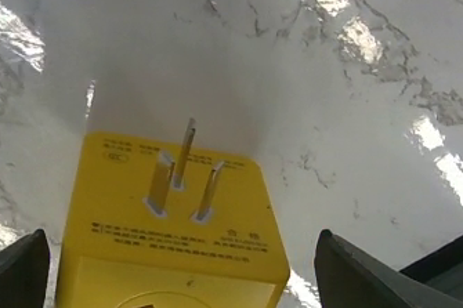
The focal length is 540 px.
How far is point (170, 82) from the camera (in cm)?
17.0
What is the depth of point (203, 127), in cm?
17.9
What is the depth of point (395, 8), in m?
0.161
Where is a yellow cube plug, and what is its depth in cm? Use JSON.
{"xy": [162, 282], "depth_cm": 13.2}
